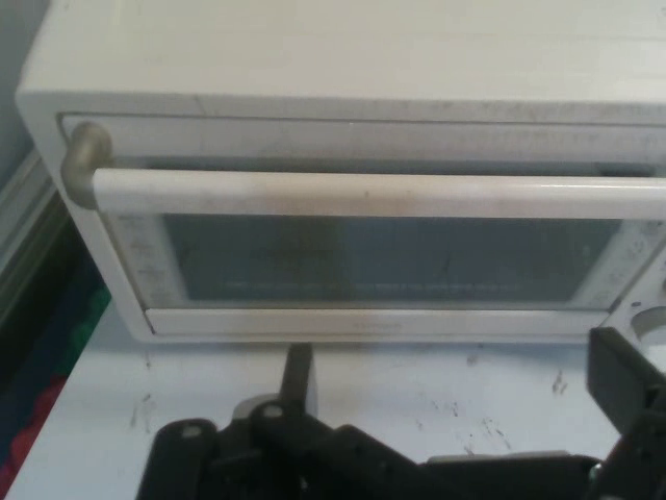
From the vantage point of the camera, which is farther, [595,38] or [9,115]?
[9,115]

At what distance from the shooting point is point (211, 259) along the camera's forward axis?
494mm

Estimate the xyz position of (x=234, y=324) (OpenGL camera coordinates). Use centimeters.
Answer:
(-8.7, -6.6, -55.1)

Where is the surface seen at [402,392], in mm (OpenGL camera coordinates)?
(63, -131, -576)

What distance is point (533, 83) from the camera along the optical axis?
1.157 ft

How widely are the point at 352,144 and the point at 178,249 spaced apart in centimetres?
17.5

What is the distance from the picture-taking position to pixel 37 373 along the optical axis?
783 mm

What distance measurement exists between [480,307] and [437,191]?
25.5cm

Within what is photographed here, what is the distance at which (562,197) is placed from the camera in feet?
1.101

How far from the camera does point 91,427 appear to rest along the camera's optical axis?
549 millimetres

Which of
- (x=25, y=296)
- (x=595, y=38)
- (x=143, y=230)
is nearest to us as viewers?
(x=595, y=38)

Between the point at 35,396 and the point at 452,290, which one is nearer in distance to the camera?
the point at 452,290

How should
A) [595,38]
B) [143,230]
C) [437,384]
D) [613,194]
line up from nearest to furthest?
[613,194] → [595,38] → [143,230] → [437,384]

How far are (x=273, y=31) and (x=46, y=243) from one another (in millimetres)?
469

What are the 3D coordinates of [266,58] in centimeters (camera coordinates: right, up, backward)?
(-3.8, 10.8, -35.9)

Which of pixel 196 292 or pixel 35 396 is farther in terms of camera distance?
pixel 35 396

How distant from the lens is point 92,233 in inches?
17.03

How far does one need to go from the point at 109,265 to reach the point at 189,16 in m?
0.194

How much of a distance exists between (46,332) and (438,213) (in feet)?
2.034

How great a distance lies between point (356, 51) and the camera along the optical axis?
1.196ft

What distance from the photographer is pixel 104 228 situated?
0.427 meters

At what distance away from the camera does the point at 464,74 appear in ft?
1.166

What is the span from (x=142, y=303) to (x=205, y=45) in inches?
9.53
